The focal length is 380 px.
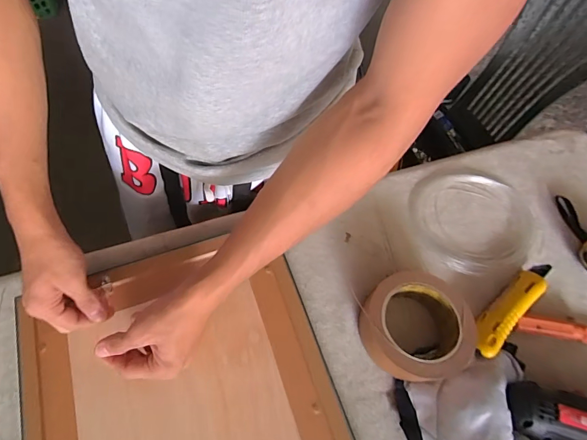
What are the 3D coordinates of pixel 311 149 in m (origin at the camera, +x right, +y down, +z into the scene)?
(0.013, -0.059, 0.307)

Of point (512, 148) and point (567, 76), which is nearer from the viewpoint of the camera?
point (512, 148)

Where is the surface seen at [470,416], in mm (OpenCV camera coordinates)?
(172, 194, 410)

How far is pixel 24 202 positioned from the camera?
1.052ft

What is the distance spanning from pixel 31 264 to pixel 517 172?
2.081ft

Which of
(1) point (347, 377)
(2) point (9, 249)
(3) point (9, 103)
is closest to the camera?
(3) point (9, 103)

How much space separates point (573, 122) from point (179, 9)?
78.47 inches

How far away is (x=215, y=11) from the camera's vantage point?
0.635 feet

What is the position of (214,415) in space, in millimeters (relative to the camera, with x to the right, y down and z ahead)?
(-85, 201, 398)

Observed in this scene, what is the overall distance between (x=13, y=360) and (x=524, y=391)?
1.785ft

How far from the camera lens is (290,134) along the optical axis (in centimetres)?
39.2

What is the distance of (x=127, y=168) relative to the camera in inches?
18.58

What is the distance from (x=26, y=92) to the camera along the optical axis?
1.028 ft

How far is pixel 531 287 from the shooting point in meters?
0.484

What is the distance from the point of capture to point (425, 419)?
42.0 centimetres

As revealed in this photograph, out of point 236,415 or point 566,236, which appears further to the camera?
point 566,236

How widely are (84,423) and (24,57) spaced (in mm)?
358

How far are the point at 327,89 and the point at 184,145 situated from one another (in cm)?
15.5

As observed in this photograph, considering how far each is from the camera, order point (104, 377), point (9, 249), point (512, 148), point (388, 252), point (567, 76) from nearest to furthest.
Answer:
point (104, 377)
point (388, 252)
point (512, 148)
point (567, 76)
point (9, 249)

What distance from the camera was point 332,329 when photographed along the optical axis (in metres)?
0.459

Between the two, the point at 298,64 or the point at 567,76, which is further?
the point at 567,76

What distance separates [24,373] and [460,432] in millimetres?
450

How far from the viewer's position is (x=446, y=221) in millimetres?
535
